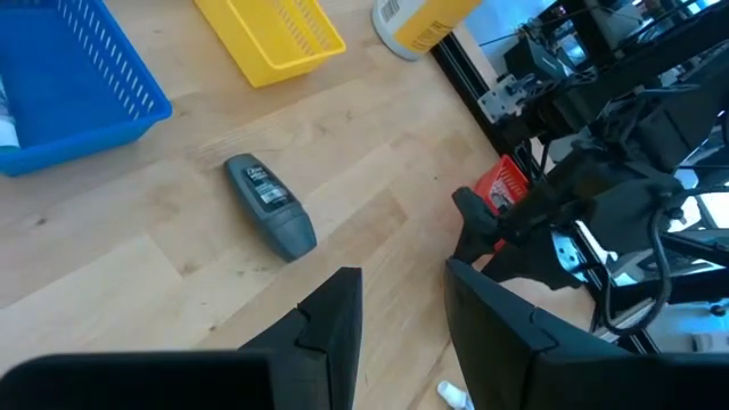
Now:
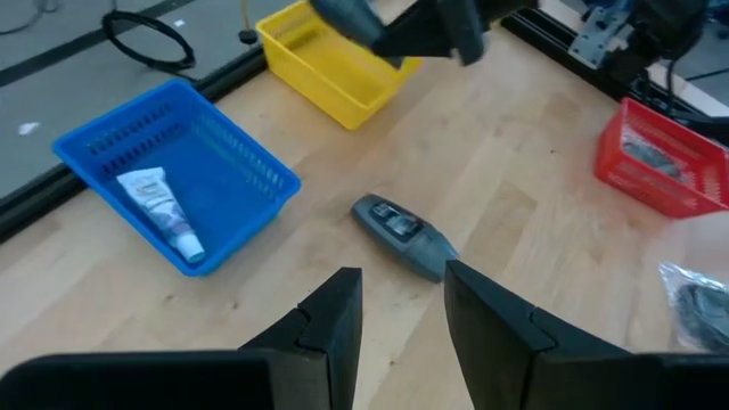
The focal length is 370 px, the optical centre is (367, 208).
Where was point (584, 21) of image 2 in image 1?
[498, 81]
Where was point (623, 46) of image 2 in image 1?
[518, 113]
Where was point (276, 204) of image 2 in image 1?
[132, 123]
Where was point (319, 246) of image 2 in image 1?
[175, 189]
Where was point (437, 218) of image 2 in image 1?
[310, 200]
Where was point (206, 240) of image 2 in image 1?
[26, 136]
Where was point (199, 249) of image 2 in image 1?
[12, 143]
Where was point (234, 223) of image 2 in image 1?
[77, 131]
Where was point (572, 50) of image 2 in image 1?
[480, 100]
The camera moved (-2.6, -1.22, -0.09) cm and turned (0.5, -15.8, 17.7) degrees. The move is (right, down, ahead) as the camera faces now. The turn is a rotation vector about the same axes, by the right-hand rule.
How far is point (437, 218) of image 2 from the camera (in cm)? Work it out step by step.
Match in image 1: (310, 200)
Lens distortion: small
Without the rotation = (310, 200) rotated by (-0.5, 15.8, -17.7) degrees = (412, 205)
Parallax in x = 412 - 437 = -25 px
Pixels from centre = 412 - 367 = 45 px
Depth = (focal length * move right - pixels from centre * move ahead) / parallax = (370 * (-2.6) - 45 * (-0.09)) / (-25) = (-962 - (-4.05)) / (-25) = -957.95 / (-25) = 38.3 cm
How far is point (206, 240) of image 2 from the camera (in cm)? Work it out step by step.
Match in image 1: (26, 136)
Lens distortion: small
Without the rotation = (26, 136) rotated by (-0.5, 15.8, -17.7) degrees = (175, 226)
Parallax in x = 175 - 206 = -31 px
Pixels from centre = 175 - 367 = -192 px
Depth = (focal length * move right - pixels from centre * move ahead) / parallax = (370 * (-2.6) - (-192) * (-0.09)) / (-31) = (-962 - 17.28) / (-31) = -979.28 / (-31) = 31.6 cm
